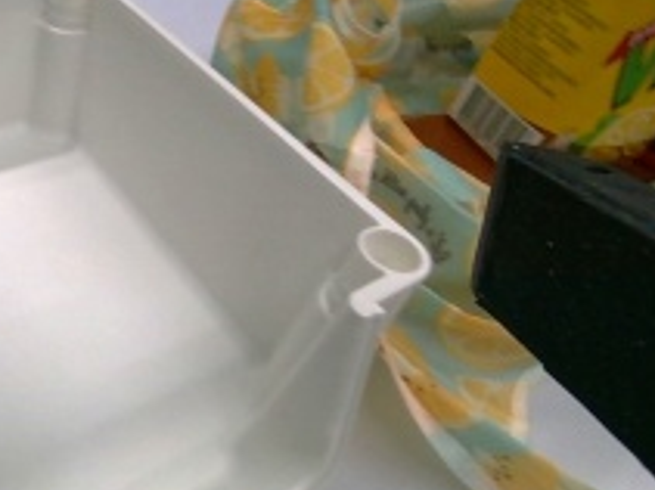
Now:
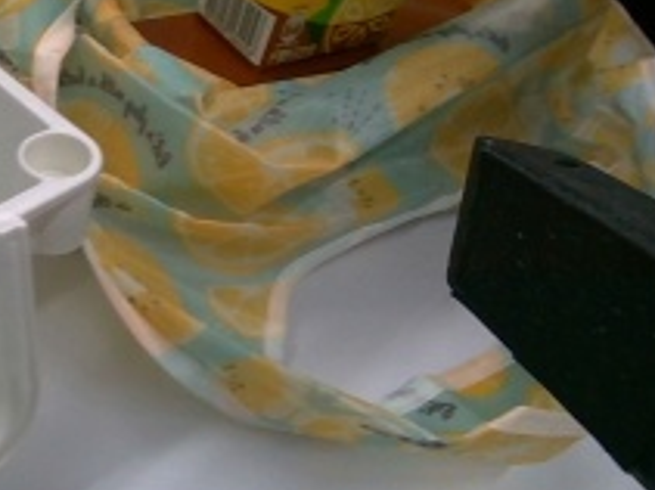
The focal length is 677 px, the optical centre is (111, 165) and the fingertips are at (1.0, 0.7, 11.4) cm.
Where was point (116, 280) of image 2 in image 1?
[396, 361]
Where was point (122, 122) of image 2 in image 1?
[402, 216]
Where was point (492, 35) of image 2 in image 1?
out of view
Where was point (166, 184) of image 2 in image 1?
[441, 279]
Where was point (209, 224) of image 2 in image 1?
[475, 321]
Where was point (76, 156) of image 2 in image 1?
[408, 255]
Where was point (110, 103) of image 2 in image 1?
[390, 197]
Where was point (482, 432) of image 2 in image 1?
out of view
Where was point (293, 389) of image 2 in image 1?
out of view
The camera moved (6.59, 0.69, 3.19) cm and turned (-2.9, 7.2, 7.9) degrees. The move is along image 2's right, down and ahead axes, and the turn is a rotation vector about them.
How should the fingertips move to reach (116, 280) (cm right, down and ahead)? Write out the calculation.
In image 1: (396, 361)
Lens distortion: small
Corrected for the turn = (396, 361) rotated by (2.9, -7.2, -7.9) degrees = (318, 284)
Shift in x = 318 - 116 = 202 px
Pixels from centre = 318 - 111 = 207 px
Depth = (focal length × move right - pixels from centre × move ahead) / shift = (677 × 6.59 - 207 × 3.19) / 202 = (4461.43 - 660.33) / 202 = 3801.1 / 202 = 18.8 cm
Right of the camera = (x - centre x) × depth / focal length = (116 - 111) × 18.8 / 677 = 0.1 cm
Down from the camera = (y - centre y) × depth / focal length = (280 - 165) × 18.8 / 677 = 3.2 cm
From the fingertips = (right, down, depth) - fingertips = (0.1, 3.2, 18.8) - (1.0, 0.7, 11.4) = (-0.9, 2.5, 7.4) cm
Would closing now pinch that exact spot? no
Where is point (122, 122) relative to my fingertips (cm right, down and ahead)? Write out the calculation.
In image 1: (402, 216)
Lens distortion: small
Corrected for the turn = (402, 216) rotated by (2.9, -7.2, -7.9) degrees = (308, 147)
Shift in x = 308 - 122 = 186 px
Pixels from centre = 308 - 111 = 197 px
Depth = (focal length × move right - pixels from centre × move ahead) / shift = (677 × 6.59 - 197 × 3.19) / 186 = (4461.43 - 628.43) / 186 = 3833 / 186 = 20.6 cm
Right of the camera = (x - centre x) × depth / focal length = (122 - 111) × 20.6 / 677 = 0.3 cm
Down from the camera = (y - centre y) × depth / focal length = (122 - 165) × 20.6 / 677 = -1.3 cm
From the fingertips = (right, down, depth) - fingertips = (0.3, -1.3, 20.6) - (1.0, 0.7, 11.4) = (-0.7, -2.0, 9.2) cm
Would closing now pinch that exact spot? no
